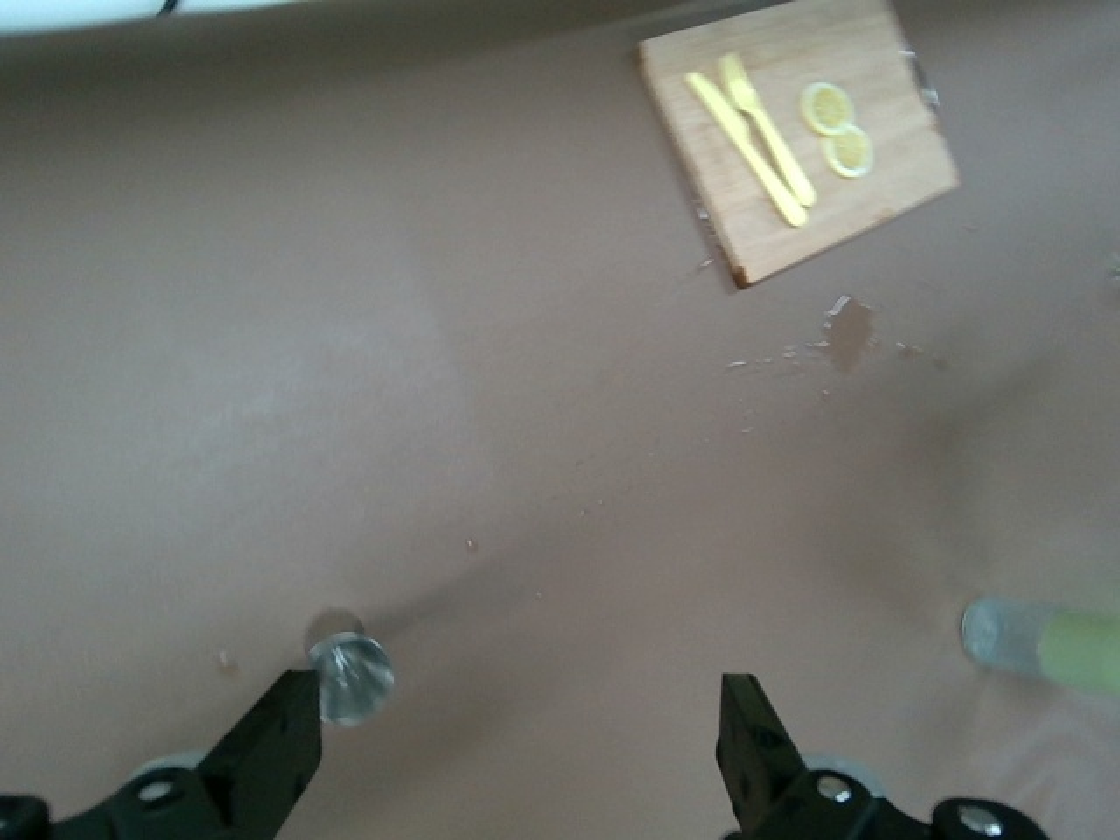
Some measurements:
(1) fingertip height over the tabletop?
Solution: Approximately 36.0 centimeters
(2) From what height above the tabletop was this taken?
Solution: Approximately 52.0 centimeters
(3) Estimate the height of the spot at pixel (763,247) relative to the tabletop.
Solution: Approximately 1.7 centimeters
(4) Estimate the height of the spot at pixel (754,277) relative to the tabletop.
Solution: Approximately 1.6 centimeters
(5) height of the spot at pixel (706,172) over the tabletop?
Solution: Approximately 1.7 centimeters
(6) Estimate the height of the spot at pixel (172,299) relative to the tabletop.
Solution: Approximately 0.0 centimeters
